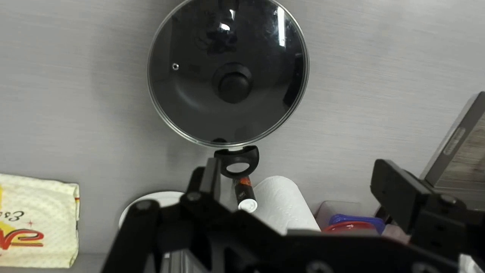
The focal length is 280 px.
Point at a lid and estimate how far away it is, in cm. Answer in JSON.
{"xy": [201, 106], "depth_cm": 45.6}
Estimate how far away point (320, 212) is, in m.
0.773
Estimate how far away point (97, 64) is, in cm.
49.6
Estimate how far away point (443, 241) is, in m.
0.086
